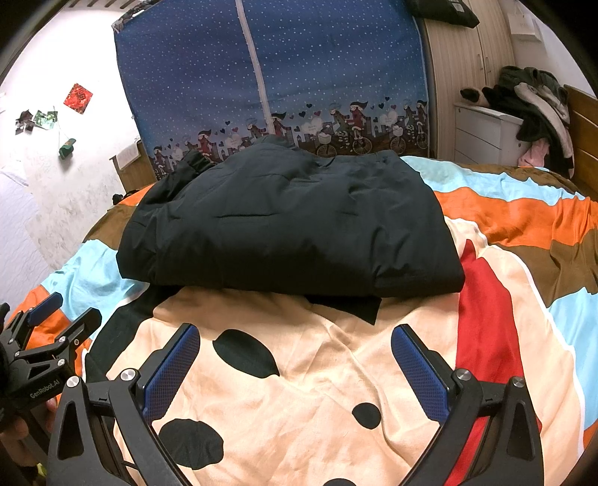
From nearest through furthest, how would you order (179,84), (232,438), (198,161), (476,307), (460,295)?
(232,438), (476,307), (460,295), (198,161), (179,84)

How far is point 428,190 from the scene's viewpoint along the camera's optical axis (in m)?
0.27

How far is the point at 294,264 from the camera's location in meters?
0.24

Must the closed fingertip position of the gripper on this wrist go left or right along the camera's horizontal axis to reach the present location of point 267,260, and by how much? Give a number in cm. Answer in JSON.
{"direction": "left", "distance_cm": 3.1}

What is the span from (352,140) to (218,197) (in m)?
0.89

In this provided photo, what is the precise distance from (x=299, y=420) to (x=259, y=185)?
0.26 metres

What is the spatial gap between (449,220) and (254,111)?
92.3cm

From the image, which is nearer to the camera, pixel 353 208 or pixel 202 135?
pixel 353 208

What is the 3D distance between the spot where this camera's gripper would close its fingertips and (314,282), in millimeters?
119

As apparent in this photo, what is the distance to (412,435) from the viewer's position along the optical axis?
0.446ft

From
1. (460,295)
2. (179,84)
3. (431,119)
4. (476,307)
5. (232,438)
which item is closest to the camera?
(232,438)

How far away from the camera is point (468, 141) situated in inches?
30.99

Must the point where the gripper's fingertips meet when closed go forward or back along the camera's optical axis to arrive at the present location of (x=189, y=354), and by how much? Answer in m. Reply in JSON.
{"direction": "back", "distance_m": 0.033}

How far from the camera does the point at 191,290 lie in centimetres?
33.6

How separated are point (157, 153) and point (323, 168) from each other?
3.986 feet

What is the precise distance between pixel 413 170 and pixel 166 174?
1.32 m

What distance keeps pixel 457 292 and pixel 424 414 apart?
153 millimetres

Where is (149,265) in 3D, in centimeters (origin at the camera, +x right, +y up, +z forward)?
(-22.1, -0.8, 29.9)

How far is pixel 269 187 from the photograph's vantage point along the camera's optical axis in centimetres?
26.8

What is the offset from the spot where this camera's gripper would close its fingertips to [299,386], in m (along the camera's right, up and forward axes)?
(0.003, -0.086, 0.070)

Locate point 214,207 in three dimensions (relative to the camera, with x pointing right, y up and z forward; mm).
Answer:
(-101, 65, 270)

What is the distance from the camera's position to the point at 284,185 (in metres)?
0.27

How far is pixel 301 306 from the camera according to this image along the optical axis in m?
0.27

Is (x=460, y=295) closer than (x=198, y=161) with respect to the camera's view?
Yes

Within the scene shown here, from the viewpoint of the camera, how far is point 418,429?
0.457 ft

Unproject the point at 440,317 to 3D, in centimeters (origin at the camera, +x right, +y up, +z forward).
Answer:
(16.0, -6.4, 21.3)

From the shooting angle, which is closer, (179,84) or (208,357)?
(208,357)
